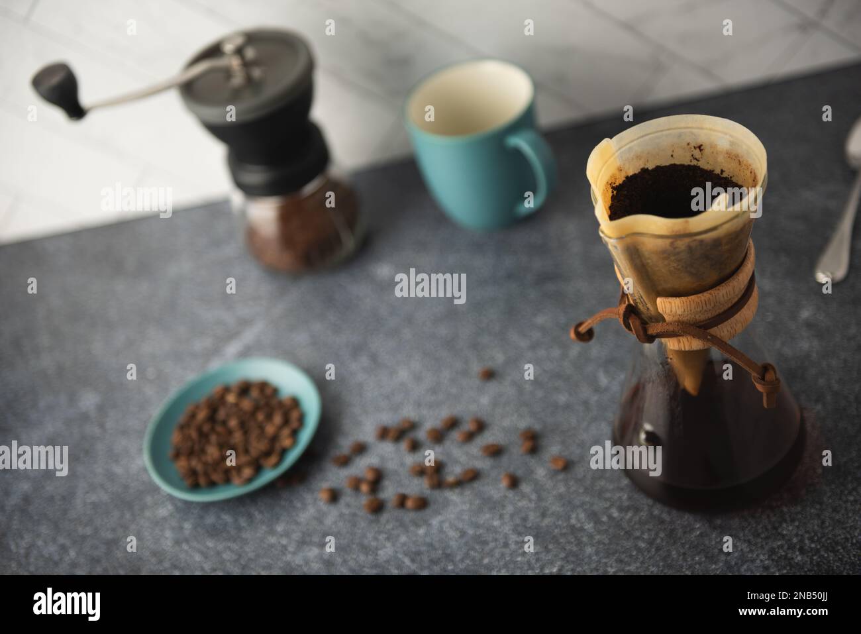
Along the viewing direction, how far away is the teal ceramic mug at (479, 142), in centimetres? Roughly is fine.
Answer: ~80 centimetres
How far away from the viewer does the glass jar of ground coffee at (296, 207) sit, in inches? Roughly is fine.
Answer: ~34 inches
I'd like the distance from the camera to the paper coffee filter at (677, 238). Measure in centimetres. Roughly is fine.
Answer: ~54 centimetres
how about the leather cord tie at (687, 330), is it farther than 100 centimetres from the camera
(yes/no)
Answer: no
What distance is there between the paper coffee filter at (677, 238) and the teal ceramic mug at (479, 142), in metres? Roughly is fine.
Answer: ~0.29 metres
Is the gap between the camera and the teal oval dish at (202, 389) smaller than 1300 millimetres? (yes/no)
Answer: yes
